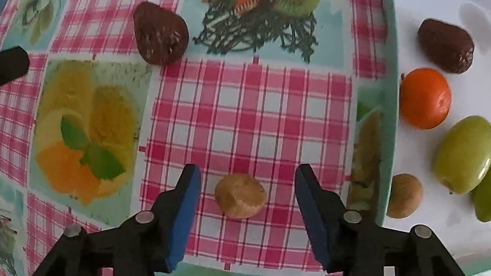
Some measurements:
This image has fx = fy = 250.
1. If I'm looking into the lens and want the dark brown fruit near x=161, y=33 moved next to the small tan round fruit near x=241, y=196, do I move it to my left or right?
Options: right | left
left
2. If this photo were cut into a left photo and a right photo, which one, right or left, would the biggest mostly be missing from?
Options: left | right
left
3. As a diptych made by cutting this image in two, which panel shows the biggest, right or left?
Options: left | right
right
4. In a NumPy image array indexed as img[row, col] with row 0 at the top, is the row index of the small tan round fruit near x=241, y=196 larger than that of the dark brown fruit near x=161, y=33?
Options: no | yes
yes
5. To avoid crossing, the arm entering from the image's right edge should take which object, the dark brown fruit near x=161, y=33 or the small tan round fruit near x=241, y=196?
Options: the small tan round fruit | the dark brown fruit
the small tan round fruit
